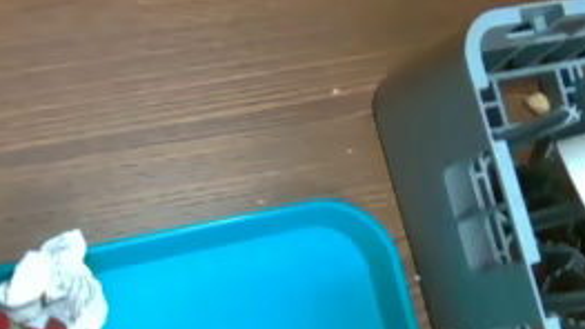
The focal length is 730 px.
Seen from the camera, the point at <225, 72> lies at a depth of 46.1 cm.
Comparing how far the point at <543, 107> and the point at <192, 130> are from the camera, the farther is the point at <543, 107>.
Comparing the point at <546, 52> with the point at <472, 165>, the nearer to the camera is the point at <472, 165>.
In camera coordinates, the point at <194, 223> has a depth of 42.9 cm.
Between the point at <310, 181> and the point at <225, 72>, the distance is 8.6 cm.
